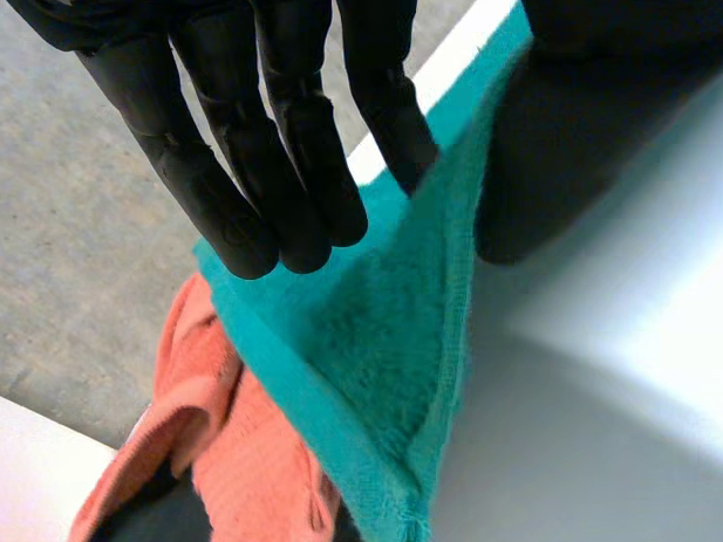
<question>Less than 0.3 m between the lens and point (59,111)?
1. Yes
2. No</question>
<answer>2</answer>
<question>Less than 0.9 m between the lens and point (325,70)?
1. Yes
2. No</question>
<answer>1</answer>
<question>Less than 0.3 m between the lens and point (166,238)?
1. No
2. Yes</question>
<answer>1</answer>
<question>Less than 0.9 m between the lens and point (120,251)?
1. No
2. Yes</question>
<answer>2</answer>
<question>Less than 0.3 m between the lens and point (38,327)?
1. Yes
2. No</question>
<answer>2</answer>
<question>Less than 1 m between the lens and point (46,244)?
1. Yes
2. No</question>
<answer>1</answer>
